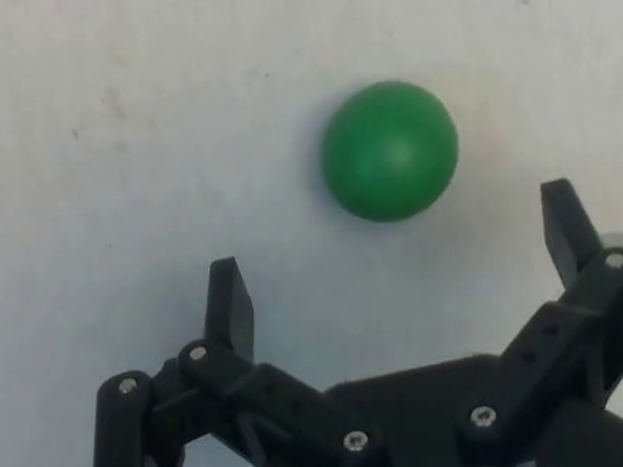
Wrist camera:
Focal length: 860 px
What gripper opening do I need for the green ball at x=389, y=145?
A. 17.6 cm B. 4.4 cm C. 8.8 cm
B
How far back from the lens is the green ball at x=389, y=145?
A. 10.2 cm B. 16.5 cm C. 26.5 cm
C
